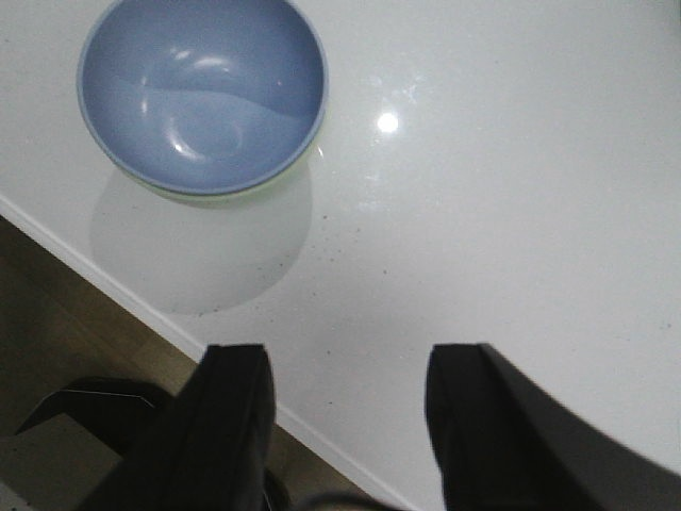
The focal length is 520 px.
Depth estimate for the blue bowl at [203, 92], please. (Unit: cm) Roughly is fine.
35 centimeters
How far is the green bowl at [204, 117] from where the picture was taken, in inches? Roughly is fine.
14 inches
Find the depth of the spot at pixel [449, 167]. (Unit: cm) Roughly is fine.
36 centimeters
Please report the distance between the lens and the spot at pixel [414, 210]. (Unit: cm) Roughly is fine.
35 centimeters
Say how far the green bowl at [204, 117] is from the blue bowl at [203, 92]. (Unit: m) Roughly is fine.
0.02 meters
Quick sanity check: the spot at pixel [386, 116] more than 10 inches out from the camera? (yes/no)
yes
